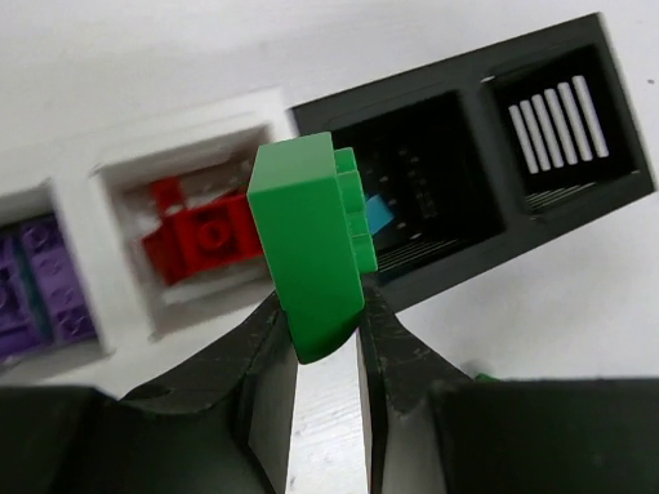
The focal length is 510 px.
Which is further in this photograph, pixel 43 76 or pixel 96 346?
pixel 43 76

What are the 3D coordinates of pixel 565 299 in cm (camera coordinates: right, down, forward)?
(19.8, 4.4, 41.6)

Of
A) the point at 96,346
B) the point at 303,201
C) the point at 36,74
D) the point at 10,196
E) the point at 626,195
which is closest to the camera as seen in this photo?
the point at 303,201

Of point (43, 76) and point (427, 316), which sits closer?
point (43, 76)

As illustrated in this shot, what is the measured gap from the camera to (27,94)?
317 millimetres

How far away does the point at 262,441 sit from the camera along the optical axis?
93 millimetres

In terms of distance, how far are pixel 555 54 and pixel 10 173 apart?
10.35 inches

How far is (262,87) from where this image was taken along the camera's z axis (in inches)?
13.93

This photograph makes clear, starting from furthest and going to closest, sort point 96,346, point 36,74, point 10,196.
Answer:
1. point 36,74
2. point 96,346
3. point 10,196

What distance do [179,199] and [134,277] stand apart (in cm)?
8.3

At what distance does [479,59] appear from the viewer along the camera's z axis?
0.251 metres

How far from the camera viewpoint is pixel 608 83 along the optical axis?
0.271 metres

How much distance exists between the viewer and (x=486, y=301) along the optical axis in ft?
1.304

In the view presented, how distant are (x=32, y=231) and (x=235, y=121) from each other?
12.3 cm

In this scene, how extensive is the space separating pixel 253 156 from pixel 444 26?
20.7 cm

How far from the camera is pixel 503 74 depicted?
255 mm

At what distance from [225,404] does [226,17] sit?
0.338 m

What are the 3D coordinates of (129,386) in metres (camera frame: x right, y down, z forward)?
(-0.083, 0.058, 0.211)

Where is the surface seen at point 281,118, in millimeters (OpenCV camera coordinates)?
(-21, -58, 225)

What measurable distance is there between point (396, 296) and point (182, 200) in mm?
135

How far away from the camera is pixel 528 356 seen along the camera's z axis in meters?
0.407

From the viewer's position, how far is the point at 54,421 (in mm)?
35

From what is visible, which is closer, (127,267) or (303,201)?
(303,201)
